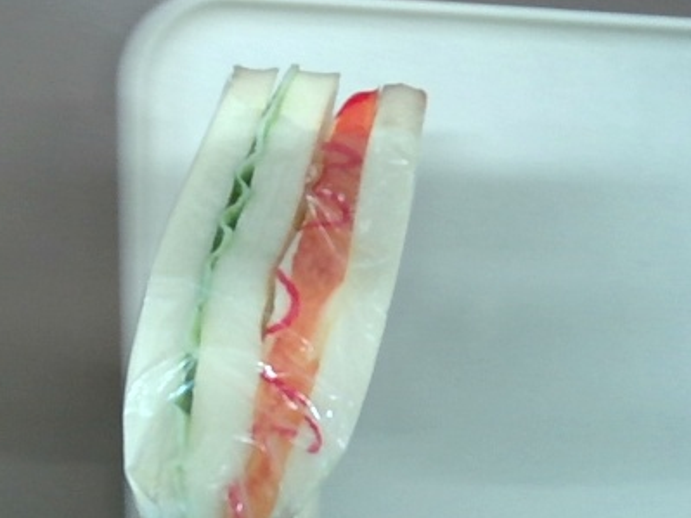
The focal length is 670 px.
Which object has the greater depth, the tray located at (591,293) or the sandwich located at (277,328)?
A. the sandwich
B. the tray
B
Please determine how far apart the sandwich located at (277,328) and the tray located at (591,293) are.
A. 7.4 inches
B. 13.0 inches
A
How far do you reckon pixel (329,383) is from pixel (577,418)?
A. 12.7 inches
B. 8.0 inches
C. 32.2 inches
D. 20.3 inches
B
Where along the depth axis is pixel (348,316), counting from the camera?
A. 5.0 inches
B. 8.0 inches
A
